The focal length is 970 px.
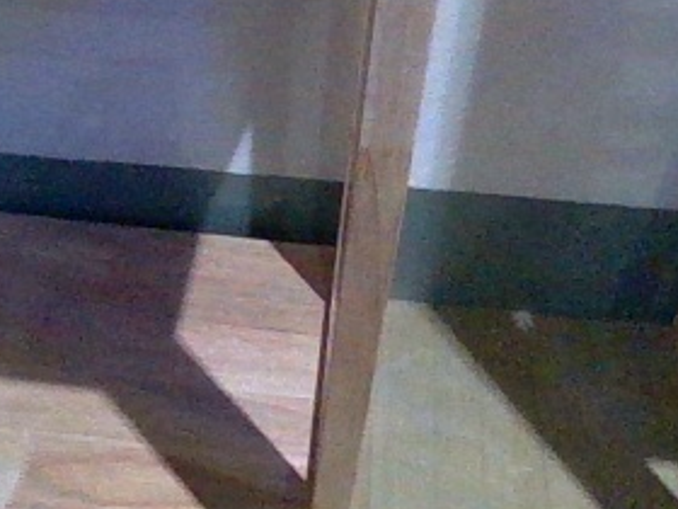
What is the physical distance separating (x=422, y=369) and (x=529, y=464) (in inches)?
4.11

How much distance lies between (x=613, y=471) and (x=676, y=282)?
16.8 cm

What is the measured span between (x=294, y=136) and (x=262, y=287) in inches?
4.34

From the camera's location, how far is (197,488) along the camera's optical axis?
57.0cm

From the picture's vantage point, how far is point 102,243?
0.713 metres

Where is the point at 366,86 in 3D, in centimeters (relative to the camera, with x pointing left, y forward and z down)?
(-0.8, 27.7, -4.8)

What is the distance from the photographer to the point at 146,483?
1.854 feet

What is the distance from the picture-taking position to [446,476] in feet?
2.231

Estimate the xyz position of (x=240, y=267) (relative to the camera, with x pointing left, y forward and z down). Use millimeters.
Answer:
(73, 712, 10)

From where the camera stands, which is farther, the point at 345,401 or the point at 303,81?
the point at 303,81

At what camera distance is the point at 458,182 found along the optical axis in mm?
756

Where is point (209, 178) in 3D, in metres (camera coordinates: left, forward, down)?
(0.098, 0.726, -0.058)

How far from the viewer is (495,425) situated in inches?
28.08

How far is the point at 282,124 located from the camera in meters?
0.682

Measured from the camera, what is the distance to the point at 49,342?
0.632 metres

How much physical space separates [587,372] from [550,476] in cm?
9.8

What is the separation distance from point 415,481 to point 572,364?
6.55 inches

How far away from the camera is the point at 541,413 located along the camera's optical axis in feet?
2.371

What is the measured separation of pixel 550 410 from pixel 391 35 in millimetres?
514

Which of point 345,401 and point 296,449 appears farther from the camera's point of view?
point 296,449
